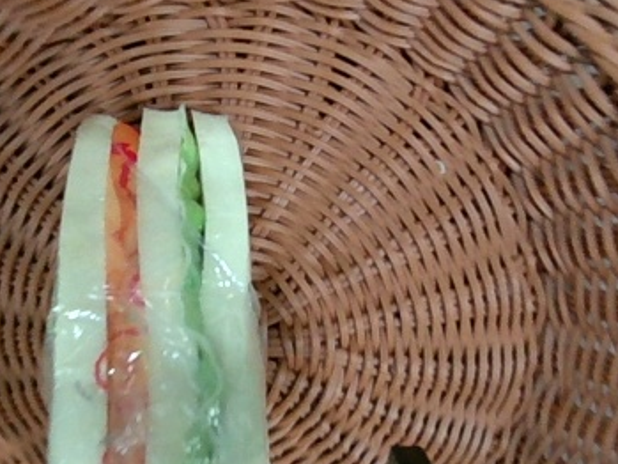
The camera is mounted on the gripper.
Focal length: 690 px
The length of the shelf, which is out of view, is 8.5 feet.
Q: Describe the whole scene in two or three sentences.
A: A sandwich in clear plastic wrap lies on the left side of a brown woven basket. It has pale bread layers with an orange filling and a green filling between them. A small dark object pokes in at the bottom edge of the view.
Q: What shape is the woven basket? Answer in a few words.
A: Round
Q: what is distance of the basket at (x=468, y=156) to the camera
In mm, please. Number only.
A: 229
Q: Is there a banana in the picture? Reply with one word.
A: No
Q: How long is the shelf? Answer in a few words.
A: 8.5 feet
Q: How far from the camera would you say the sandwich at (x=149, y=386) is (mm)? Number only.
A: 155
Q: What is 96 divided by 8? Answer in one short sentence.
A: 96 divided by 8 is 12.
